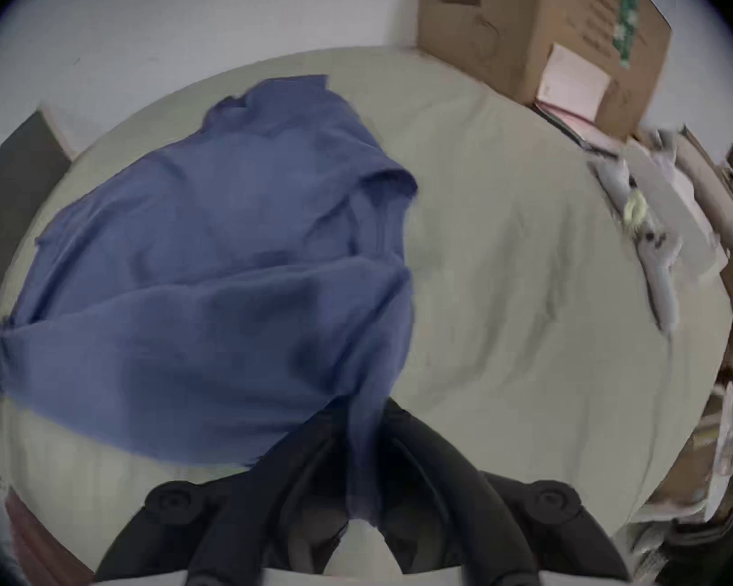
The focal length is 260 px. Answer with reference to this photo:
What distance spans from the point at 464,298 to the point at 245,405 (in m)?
0.14

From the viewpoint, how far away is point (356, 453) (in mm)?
81

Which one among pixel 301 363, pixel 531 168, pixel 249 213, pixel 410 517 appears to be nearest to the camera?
pixel 410 517

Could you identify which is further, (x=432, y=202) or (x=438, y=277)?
(x=432, y=202)

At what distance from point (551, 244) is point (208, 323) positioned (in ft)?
0.81

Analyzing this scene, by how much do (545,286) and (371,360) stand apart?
13.3 cm

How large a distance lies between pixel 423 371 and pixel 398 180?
0.452 feet

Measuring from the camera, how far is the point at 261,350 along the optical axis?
12.2 centimetres

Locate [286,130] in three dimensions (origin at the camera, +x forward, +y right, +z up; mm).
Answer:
(220, -81, 168)

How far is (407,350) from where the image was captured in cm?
13.0

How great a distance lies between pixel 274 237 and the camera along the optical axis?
0.524 feet

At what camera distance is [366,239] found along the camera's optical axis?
16.1 centimetres

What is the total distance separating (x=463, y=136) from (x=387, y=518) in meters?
0.33

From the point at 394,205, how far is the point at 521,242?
0.10m

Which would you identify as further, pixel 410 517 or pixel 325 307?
pixel 325 307

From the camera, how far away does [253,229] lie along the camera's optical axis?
163 millimetres

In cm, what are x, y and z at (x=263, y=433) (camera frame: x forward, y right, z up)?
(10.7, -5.0, -7.0)

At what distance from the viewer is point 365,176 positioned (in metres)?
0.18

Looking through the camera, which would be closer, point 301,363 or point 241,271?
point 301,363

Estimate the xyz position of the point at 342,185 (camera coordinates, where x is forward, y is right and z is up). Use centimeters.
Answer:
(17.6, -1.8, 7.9)

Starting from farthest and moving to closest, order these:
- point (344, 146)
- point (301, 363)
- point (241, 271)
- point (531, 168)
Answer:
point (531, 168), point (344, 146), point (241, 271), point (301, 363)

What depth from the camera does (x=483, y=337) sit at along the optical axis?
13.4 cm

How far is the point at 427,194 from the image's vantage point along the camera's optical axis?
18.8 cm
